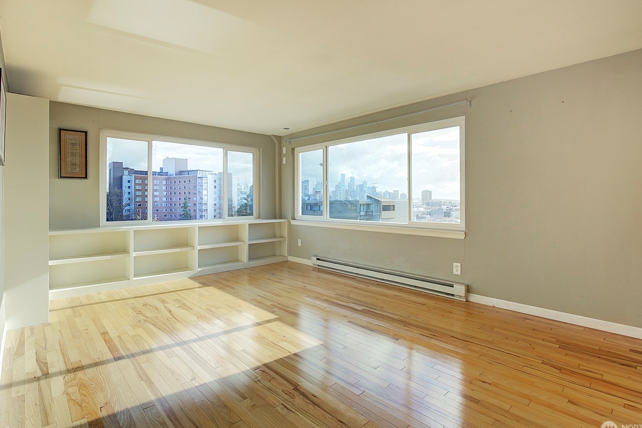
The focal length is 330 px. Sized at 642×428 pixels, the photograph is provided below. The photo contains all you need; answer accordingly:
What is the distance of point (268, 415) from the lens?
1.90 metres

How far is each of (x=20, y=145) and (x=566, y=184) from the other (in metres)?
5.24

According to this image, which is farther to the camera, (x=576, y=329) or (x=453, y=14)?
(x=576, y=329)

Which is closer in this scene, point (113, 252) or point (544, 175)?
point (544, 175)

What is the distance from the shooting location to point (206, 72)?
329cm

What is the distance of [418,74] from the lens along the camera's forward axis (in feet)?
11.1

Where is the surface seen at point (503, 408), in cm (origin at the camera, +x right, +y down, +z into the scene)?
(106, 113, 195)

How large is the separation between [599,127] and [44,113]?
5265mm

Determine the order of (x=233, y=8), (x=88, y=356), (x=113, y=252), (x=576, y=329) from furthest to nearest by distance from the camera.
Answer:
(x=113, y=252), (x=576, y=329), (x=88, y=356), (x=233, y=8)

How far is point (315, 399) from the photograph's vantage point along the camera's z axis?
2039 millimetres

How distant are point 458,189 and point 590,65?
168cm

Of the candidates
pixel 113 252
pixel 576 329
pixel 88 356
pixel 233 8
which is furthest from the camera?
pixel 113 252

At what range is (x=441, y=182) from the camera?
4.17 metres

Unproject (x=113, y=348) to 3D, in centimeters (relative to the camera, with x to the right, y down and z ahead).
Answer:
(-173, 111, 275)

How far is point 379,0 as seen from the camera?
210 cm

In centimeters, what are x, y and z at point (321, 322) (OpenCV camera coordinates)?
(1, 107, 329)

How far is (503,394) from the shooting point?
2087 millimetres

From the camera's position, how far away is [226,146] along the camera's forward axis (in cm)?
595

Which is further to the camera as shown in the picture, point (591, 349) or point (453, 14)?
point (591, 349)

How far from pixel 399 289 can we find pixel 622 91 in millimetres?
3067

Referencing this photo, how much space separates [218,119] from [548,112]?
449 centimetres

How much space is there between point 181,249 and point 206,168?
4.98 feet

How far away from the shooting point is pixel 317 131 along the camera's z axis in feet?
19.1
